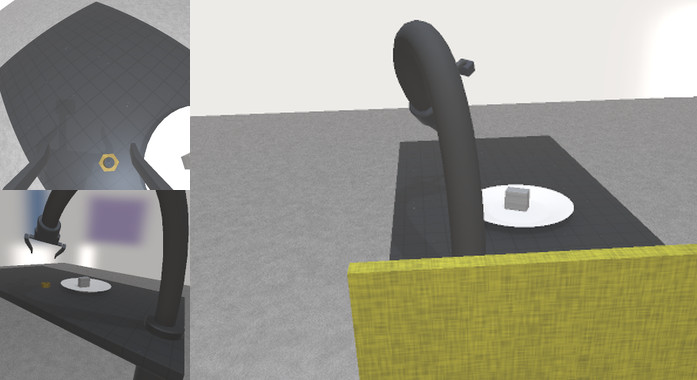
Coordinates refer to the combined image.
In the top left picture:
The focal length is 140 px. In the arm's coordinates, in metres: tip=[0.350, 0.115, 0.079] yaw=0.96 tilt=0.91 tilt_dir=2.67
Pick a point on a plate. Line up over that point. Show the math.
Plate: pixel (189, 138)
Going straight down, the gripper lands at: (104, 154)
Error right in the image ≈ 0.171 m
Error up in the image ≈ 0.014 m
Image right, in the arm's axes = (cos(yaw), sin(yaw)) = (cos(0.96), sin(0.96)) = (0.574, 0.819)
Image up, in the arm's axes = (-sin(yaw), cos(yaw)) = (-0.819, 0.574)
Move = error right * image right + error up * image up = 0.171 * (0.574, 0.819) + 0.014 * (-0.819, 0.574) = (0.087, 0.148) m
Goal = tip + move = (0.350, 0.115) + (0.087, 0.148) = (0.437, 0.263) m
Distance to move = sqrt(0.087^2 + 0.148^2) = 0.172 m
Lined up before moving (within 0.02 m)? 0.172 >= 0.02, so no
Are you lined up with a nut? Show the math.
Nut: pixel (102, 160)
Going straight down, the gripper lands at: (104, 154)
Error right in the image ≈ -0.003 m
Error up in the image ≈ -0.011 m
Image right, in the arm's axes = (cos(yaw), sin(yaw)) = (cos(0.96), sin(0.96)) = (0.574, 0.819)
Image up, in the arm's axes = (-sin(yaw), cos(yaw)) = (-0.819, 0.574)
Move = error right * image right + error up * image up = -0.003 * (0.574, 0.819) + (-0.011) * (-0.819, 0.574) = (0.007, -0.009) m
Goal = tip + move = (0.350, 0.115) + (0.007, -0.009) = (0.357, 0.106) m
Distance to move = sqrt(0.007^2 + (-0.009)^2) = 0.011 m
Lined up (within 0.02 m)? 0.011 < 0.02, so yes
